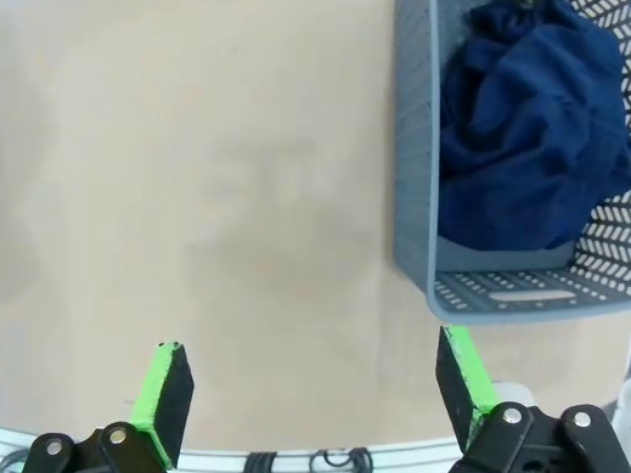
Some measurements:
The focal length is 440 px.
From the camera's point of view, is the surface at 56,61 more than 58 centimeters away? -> No
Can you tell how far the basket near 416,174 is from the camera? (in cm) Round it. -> 31 centimeters
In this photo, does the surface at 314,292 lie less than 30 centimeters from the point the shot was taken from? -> No
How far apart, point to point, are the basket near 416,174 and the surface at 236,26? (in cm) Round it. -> 22 centimeters
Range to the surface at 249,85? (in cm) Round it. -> 38 centimeters
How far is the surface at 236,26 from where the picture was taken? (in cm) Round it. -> 37 centimeters
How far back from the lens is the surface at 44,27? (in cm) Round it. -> 35 centimeters
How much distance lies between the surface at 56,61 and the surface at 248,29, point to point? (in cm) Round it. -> 19 centimeters
